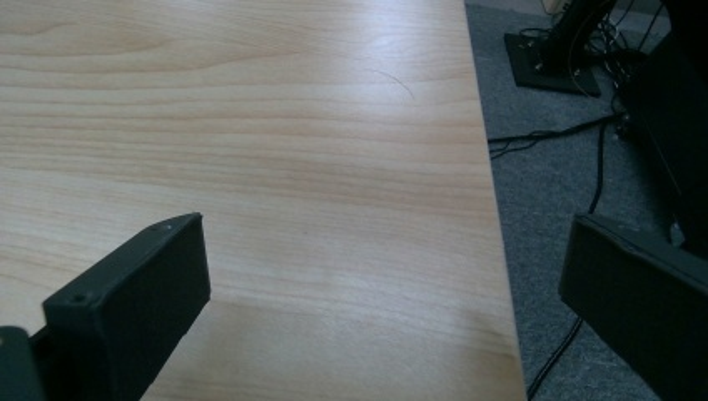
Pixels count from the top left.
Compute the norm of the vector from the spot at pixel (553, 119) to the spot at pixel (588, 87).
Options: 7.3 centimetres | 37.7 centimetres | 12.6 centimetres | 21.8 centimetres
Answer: 21.8 centimetres
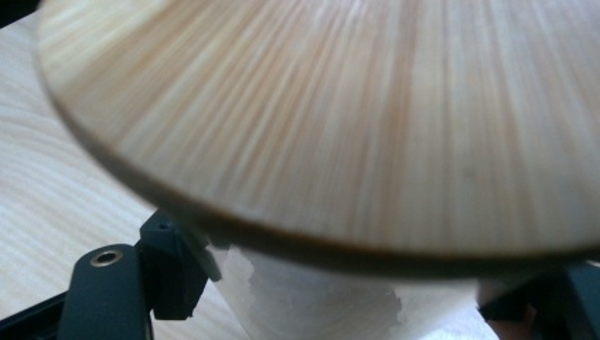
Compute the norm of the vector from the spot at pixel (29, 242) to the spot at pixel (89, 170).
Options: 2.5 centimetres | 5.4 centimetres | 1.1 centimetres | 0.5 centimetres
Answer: 5.4 centimetres
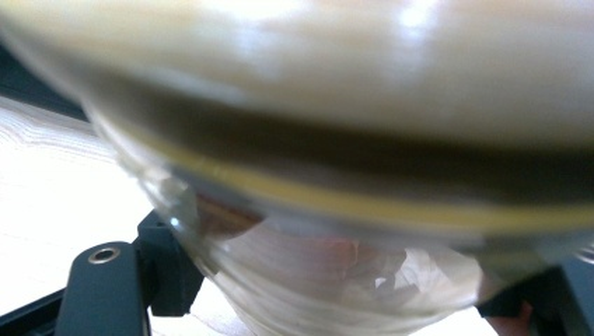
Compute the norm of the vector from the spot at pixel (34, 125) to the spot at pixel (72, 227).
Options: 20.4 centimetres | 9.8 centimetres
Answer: 9.8 centimetres
